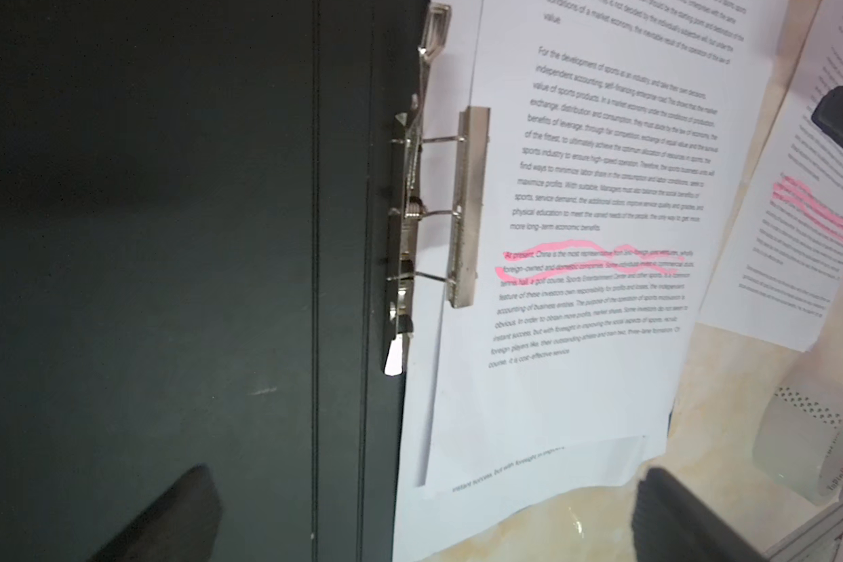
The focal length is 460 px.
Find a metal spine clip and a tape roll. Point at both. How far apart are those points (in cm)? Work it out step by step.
Metal spine clip: pixel (410, 210), depth ≈ 17.1 cm
Tape roll: pixel (813, 430), depth ≈ 37.6 cm
Difference in the image plane ≈ 36.3 cm
Depth difference = 37.6 − 17.1 = 20.5 cm
Straight-line distance = √(difference in the image plane² + depth difference²) = √(36.3² + 20.5²) = 41.7 cm
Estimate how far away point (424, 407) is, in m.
0.208
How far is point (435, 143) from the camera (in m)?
0.178
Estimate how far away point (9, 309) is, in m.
0.129
